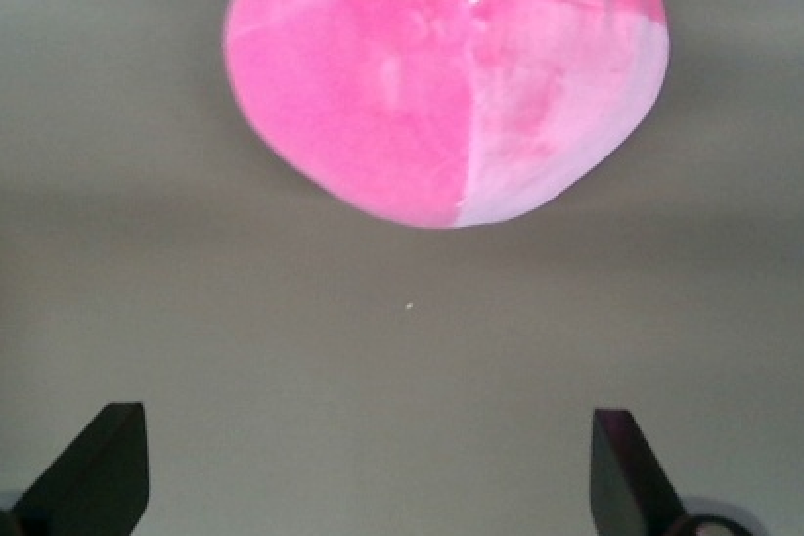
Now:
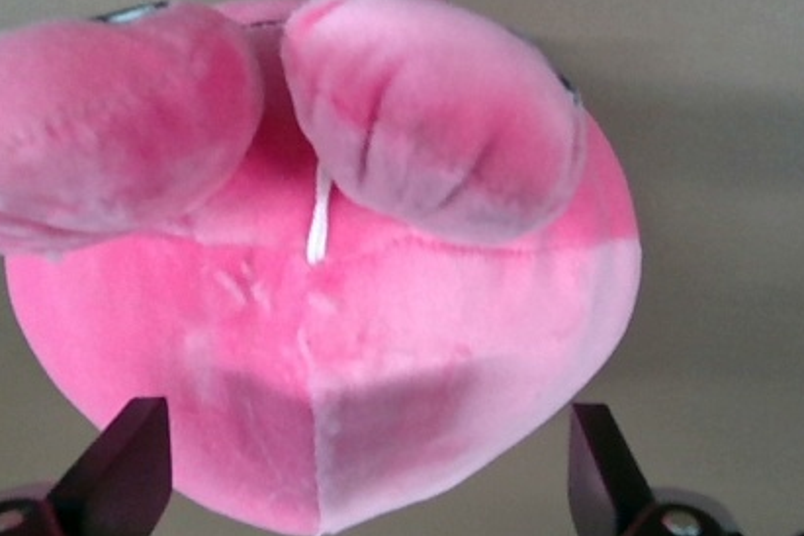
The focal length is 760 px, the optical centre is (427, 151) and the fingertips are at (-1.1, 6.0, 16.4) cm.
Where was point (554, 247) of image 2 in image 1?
[615, 8]
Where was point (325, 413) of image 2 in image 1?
[480, 98]
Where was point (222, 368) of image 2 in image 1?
[407, 82]
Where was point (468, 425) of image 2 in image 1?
[558, 131]
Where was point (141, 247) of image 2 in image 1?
[359, 3]
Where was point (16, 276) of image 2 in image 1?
[244, 52]
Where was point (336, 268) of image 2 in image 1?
[486, 6]
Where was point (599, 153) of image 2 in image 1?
out of view
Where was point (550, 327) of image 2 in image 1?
[611, 64]
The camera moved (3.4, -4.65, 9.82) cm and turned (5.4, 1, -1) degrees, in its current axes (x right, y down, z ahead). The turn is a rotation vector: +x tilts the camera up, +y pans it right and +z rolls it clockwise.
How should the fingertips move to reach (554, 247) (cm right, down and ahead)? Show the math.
Same point in image 1: (615, 8)
Lens distortion: small
With the camera's turn undone = (615, 8) rotated by (-5.4, -1, 1) degrees = (600, 85)
Disparity in y = 85 - 247 = -162 px
Pixels from centre = 85 - 151 = -66 px
Depth = (focal length * move down - pixels from centre * move ahead) / disparity = (760 * (-4.65) - (-66) * 9.82) / (-162) = (-3534 - (-648.12)) / (-162) = -2885.88 / (-162) = 17.8 cm
Right of the camera = (x - centre x) * depth / focal length = (554 - 427) * 17.8 / 760 = 3.0 cm
Down from the camera = (y - centre y) * depth / focal length = (247 - 151) * 17.8 / 760 = 2.2 cm
From the fingertips = (right, down, depth) - fingertips = (3.0, 2.2, 17.8) - (-1.1, 6.0, 16.4) = (4.1, -3.8, 1.4) cm
Is that point where the fingertips would close? no
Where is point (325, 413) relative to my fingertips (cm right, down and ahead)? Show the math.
Same point in image 1: (480, 98)
Lens distortion: small
With the camera's turn undone = (480, 98) rotated by (-5.4, -1, 1) degrees = (467, 171)
Disparity in y = 171 - 413 = -242 px
Pixels from centre = 171 - 151 = 20 px
Depth = (focal length * move down - pixels from centre * move ahead) / disparity = (760 * (-4.65) - 20 * 9.82) / (-242) = (-3534 - 196.4) / (-242) = -3730.4 / (-242) = 15.4 cm
Right of the camera = (x - centre x) * depth / focal length = (325 - 427) * 15.4 / 760 = -2.1 cm
Down from the camera = (y - centre y) * depth / focal length = (413 - 151) * 15.4 / 760 = 5.3 cm
From the fingertips = (right, down, depth) - fingertips = (-2.1, 5.3, 15.4) - (-1.1, 6.0, 16.4) = (-1.0, -0.7, -1.0) cm
Is that point where the fingertips would close? yes
